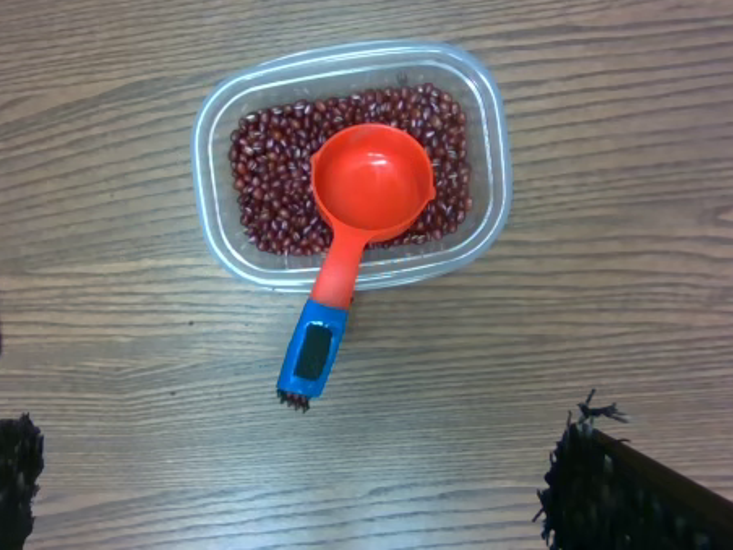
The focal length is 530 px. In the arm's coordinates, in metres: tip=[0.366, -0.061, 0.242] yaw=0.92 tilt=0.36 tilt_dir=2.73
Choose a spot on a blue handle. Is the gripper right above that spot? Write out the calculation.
Blue handle: pixel (315, 341)
Where the gripper would land: (334, 300)
Error right in the picture ~ -0.009 m
Error up in the picture ~ -0.019 m
Picture right, in the arm's axes = (cos(yaw), sin(yaw)) = (cos(0.92), sin(0.92)) = (0.606, 0.796)
Picture up, in the arm's axes = (-sin(yaw), cos(yaw)) = (-0.796, 0.606)
Move = error right * picture right + error up * picture up = -0.009 * (0.606, 0.796) + (-0.019) * (-0.796, 0.606) = (0.010, -0.019) m
New position = tip + move = (0.366, -0.061) + (0.010, -0.019) = (0.376, -0.080) m
Length of the move = sqrt(0.010**2 + (-0.019)**2) = 0.021 m
Lined up (within 0.02 m)? 0.021 >= 0.02, so no
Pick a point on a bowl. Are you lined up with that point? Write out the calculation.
Bowl: pixel (330, 72)
Where the gripper would land: (334, 300)
Error right in the picture ~ -0.004 m
Error up in the picture ~ 0.115 m
Picture right, in the arm's axes = (cos(yaw), sin(yaw)) = (cos(0.92), sin(0.92)) = (0.606, 0.796)
Picture up, in the arm's axes = (-sin(yaw), cos(yaw)) = (-0.796, 0.606)
Move = error right * picture right + error up * picture up = -0.004 * (0.606, 0.796) + 0.115 * (-0.796, 0.606) = (-0.094, 0.067) m
New position = tip + move = (0.366, -0.061) + (-0.094, 0.067) = (0.272, 0.006) m
Length of the move = sqrt((-0.094)**2 + 0.067**2) = 0.115 m
Lined up (within 0.02 m)? 0.115 >= 0.02, so no
